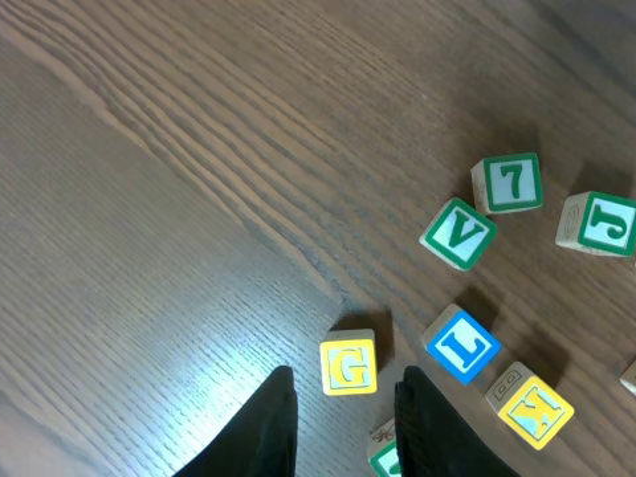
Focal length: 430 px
> Is the green-lettered cube at (459, 236)'s pixel column index in the image lower than the yellow-faced cube at (346, 349)'s?
No.
> Interpolating halfway from the yellow-faced cube at (346, 349) toward the blue-edged block at (461, 345), is the new point to the left or right of where you started?
Right.
> Is the blue-edged block at (461, 345) closer to the image's right edge than to its left edge?
Yes.
> Is a right pan the correct fix for the green-lettered cube at (459, 236) being off-centre?
Yes.
